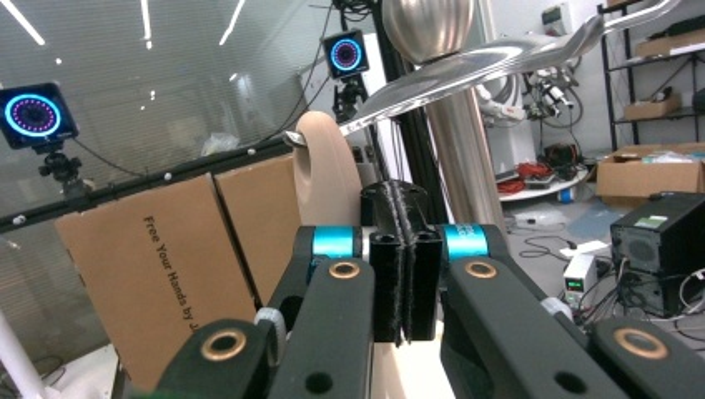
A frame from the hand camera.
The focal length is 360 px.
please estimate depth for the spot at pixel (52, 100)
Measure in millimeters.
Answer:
825 millimeters
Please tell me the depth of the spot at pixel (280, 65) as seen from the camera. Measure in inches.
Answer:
109 inches
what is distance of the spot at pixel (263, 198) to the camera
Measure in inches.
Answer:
74 inches
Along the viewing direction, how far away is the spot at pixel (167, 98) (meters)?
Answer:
2.45 meters
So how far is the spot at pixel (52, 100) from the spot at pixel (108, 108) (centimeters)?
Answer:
175 centimeters
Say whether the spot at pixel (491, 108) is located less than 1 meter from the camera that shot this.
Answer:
Nope
